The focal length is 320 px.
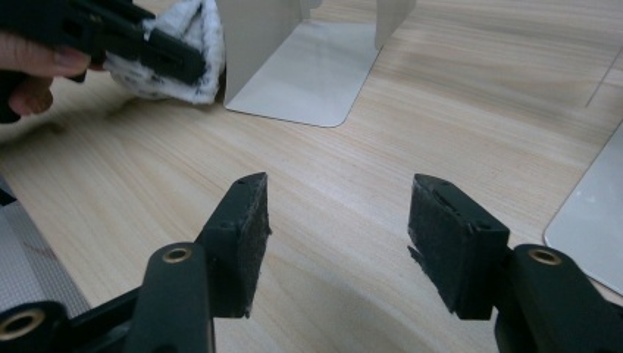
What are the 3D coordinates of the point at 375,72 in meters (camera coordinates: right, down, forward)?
(0.046, -0.074, 0.229)

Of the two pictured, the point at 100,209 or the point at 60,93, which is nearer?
the point at 100,209

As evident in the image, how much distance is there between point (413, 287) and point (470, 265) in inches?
2.46

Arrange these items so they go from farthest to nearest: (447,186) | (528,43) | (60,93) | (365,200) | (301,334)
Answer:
(60,93) > (528,43) > (365,200) > (301,334) > (447,186)

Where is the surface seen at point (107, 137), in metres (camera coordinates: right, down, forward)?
(-0.141, -0.027, 0.221)

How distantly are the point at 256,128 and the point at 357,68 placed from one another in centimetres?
9.1

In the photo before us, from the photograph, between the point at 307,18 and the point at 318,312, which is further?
the point at 307,18

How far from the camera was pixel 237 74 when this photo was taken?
0.233 metres

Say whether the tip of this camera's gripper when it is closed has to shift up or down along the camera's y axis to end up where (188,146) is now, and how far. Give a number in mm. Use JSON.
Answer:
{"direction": "up", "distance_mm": 26}

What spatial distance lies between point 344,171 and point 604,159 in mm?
126

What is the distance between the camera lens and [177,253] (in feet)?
0.220

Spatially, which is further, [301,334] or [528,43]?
[528,43]

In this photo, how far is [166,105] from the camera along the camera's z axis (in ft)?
0.781

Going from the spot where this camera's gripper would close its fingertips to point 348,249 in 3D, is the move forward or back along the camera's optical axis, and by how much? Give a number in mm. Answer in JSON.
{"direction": "forward", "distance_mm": 29}

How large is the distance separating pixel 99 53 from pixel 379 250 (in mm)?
184

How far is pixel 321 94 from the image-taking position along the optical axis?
0.220 meters

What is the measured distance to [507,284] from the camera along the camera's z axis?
66mm

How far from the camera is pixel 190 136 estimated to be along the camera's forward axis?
0.210 m

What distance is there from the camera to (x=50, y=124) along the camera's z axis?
0.242 m

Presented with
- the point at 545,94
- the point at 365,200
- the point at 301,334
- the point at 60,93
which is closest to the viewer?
the point at 301,334

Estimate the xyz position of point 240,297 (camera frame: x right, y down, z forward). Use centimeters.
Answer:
(-1.6, 2.8, 7.2)

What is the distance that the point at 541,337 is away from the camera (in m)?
0.050

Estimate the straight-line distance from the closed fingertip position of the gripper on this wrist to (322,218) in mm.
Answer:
44

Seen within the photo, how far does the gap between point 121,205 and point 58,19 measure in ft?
0.325

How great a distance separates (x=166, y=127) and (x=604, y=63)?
0.949 feet

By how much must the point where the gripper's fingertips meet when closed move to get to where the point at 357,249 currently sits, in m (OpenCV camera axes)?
(0.012, 0.026, 0.028)

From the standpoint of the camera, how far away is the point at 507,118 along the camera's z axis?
18.2 centimetres
